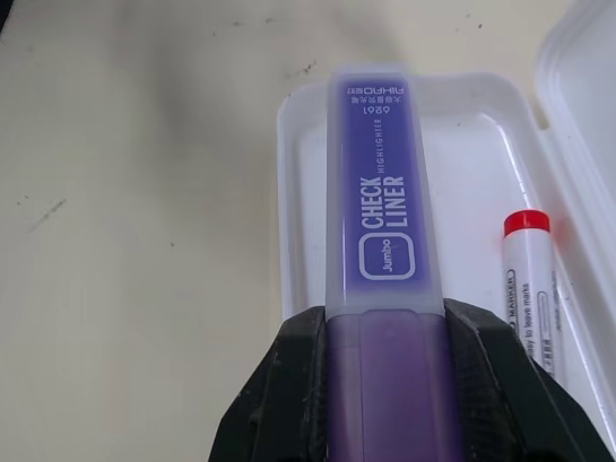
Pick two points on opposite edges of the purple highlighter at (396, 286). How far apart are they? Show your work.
Actual size ≈ 2.4 cm
Edge pixels: (326, 288), (439, 286)
Apparent size = √((439 - 326)² + (288 - 286)²) = 113 px
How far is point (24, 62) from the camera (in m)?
0.187
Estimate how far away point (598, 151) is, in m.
0.141
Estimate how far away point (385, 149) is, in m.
0.115
